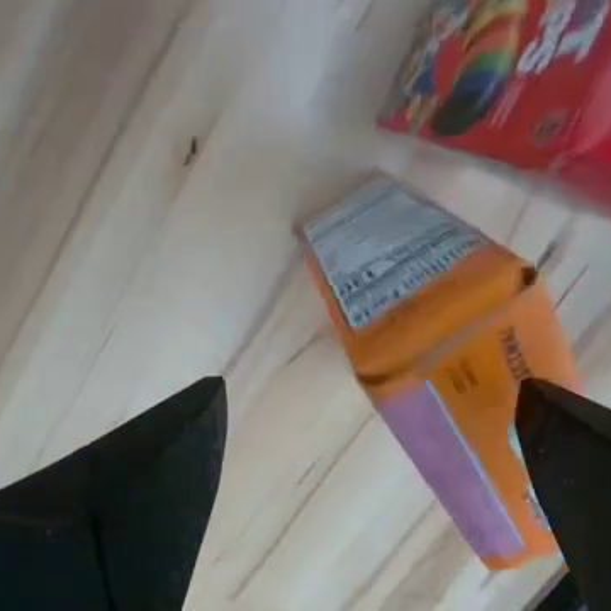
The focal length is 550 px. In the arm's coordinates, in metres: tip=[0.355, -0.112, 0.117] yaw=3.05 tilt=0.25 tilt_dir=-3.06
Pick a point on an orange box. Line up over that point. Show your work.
Orange box: at (454, 365)
Spot straight below the gripper: (377, 401)
Error right in the image ≈ 0.014 m
Error up in the image ≈ 0.007 m
Image right, in the arm's axes = (cos(yaw), sin(yaw)) = (cos(3.05), sin(3.05)) = (-0.996, 0.091)
Image up, in the arm's axes = (-sin(yaw), cos(yaw)) = (-0.091, -0.996)
Move = error right * image right + error up * image up = 0.014 * (-0.996, 0.091) + 0.007 * (-0.091, -0.996) = (-0.015, -0.006) m
Target = tip + move = (0.355, -0.112) + (-0.015, -0.006) = (0.340, -0.118) m
Length of the move = sqrt((-0.015)^2 + (-0.006)^2) = 0.016 m
Lined up before moving (within 0.02 m)? 0.016 < 0.02, so yes
